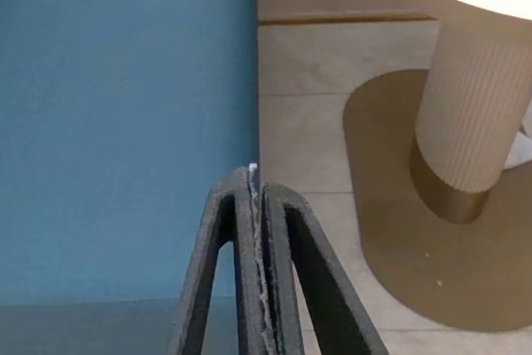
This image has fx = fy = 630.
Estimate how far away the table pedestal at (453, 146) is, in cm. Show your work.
Physical size ≈ 48.3 cm
Edges: (438, 41), (480, 330)
Size in the image = √((480 − 438)² + (330 − 41)²) = 292 px
Depth = focal length × physical size ÷ size in the image = 630 × 48.3 ÷ 292 = 104.2 cm
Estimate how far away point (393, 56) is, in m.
1.511
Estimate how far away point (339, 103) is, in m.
1.401
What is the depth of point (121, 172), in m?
0.723
